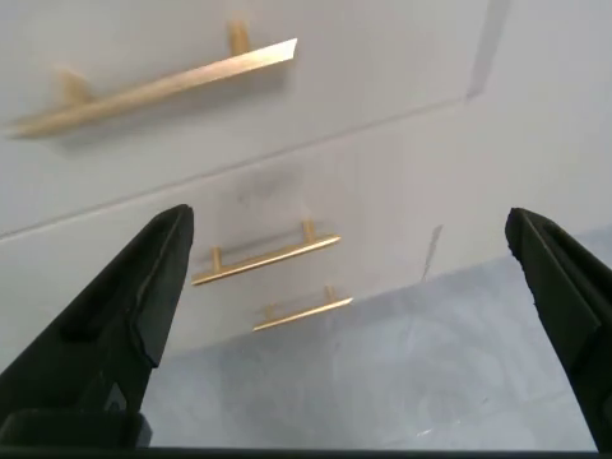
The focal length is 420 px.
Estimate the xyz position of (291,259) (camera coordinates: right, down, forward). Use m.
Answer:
(-0.017, 0.036, 0.501)

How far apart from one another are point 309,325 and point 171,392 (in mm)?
315

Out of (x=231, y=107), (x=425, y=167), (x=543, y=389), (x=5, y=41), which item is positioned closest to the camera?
(x=5, y=41)

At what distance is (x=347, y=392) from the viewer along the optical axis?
2.621ft

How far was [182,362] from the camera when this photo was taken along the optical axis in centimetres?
88.4

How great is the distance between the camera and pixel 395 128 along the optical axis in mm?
351

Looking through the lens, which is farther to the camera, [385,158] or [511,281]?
[511,281]

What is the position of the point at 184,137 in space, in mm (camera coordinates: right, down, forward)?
(-85, -65, 294)

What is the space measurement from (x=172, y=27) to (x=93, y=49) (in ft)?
0.141

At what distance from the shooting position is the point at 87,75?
0.234m

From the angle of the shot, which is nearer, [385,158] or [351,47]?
[351,47]

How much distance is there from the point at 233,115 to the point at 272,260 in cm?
20.7

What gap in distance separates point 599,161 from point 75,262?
616 mm

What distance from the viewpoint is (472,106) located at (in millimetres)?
355

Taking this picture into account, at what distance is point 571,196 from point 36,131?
2.153 ft

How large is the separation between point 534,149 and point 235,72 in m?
0.351

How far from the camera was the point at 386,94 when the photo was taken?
1.033ft

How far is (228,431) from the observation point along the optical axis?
811 mm

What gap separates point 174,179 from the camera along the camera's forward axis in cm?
32.7

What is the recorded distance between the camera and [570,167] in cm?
51.0

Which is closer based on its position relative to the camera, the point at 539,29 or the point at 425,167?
the point at 539,29

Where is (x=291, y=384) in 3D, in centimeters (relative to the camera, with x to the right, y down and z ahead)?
(-2.9, 30.8, 82.4)

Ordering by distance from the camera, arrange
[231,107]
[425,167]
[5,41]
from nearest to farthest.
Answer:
[5,41], [231,107], [425,167]
